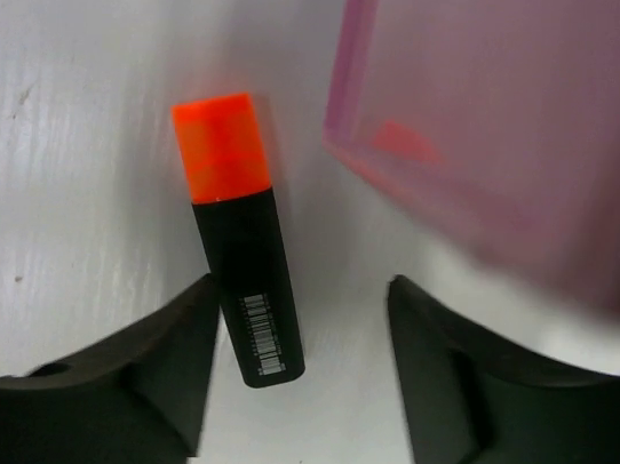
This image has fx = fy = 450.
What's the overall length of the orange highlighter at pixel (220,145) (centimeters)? Around 10.3 centimeters
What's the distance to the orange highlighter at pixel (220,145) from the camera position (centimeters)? Around 14.2 centimeters
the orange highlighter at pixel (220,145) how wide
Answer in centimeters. Around 2.6 centimeters
